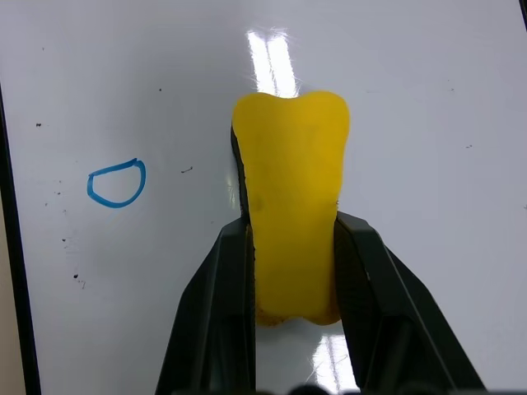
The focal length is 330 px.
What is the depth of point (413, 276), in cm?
7.0
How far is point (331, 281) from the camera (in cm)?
9.0
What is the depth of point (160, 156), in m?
0.118
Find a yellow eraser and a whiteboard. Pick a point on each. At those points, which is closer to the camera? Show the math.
Yellow eraser: at (291, 139), depth ≈ 9.3 cm
Whiteboard: at (123, 81), depth ≈ 12.1 cm
Comparison: 9.3 < 12.1
Closer to the camera: yellow eraser
